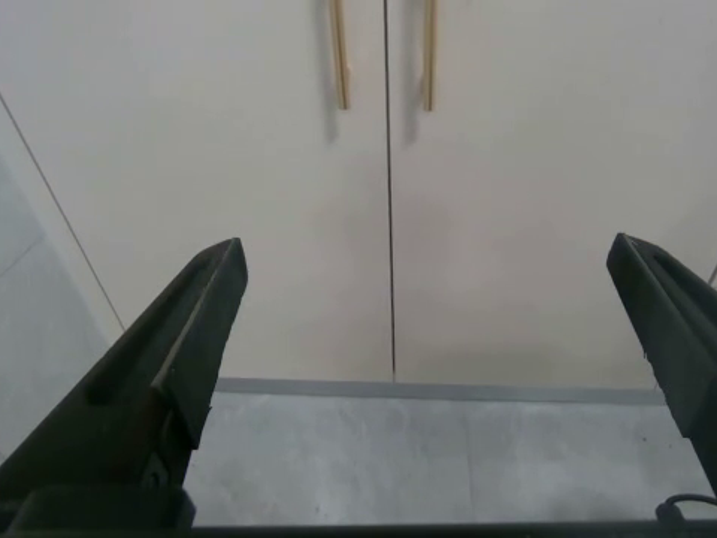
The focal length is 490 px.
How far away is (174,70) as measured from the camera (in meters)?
0.47

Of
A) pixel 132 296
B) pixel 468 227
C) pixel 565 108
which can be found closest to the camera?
pixel 565 108

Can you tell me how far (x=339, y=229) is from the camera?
0.58 metres

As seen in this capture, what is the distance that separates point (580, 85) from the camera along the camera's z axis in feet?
1.45

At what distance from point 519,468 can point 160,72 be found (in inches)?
28.58

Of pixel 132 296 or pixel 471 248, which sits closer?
pixel 471 248

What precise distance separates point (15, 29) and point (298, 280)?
0.37 meters

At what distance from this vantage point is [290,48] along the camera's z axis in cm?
45.0

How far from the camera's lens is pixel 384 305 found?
0.65 m

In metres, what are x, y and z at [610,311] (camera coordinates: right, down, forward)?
(0.332, 0.056, 0.623)

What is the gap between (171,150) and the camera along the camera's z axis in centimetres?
53.1

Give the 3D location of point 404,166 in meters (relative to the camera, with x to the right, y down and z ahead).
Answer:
(0.048, -0.107, 0.513)

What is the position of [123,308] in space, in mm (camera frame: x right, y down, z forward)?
(-321, 54, 693)

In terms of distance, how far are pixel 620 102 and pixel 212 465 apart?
0.77 m

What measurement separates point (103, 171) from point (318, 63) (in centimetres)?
27.5

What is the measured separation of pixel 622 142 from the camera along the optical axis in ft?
1.55

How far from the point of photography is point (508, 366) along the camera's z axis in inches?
28.18

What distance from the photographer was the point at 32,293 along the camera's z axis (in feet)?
2.01

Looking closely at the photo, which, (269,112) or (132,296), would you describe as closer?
(269,112)

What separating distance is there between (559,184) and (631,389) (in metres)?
0.41

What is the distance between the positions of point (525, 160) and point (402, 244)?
168mm

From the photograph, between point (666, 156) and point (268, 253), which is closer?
point (666, 156)

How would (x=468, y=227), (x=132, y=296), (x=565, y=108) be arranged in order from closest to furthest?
1. (x=565, y=108)
2. (x=468, y=227)
3. (x=132, y=296)
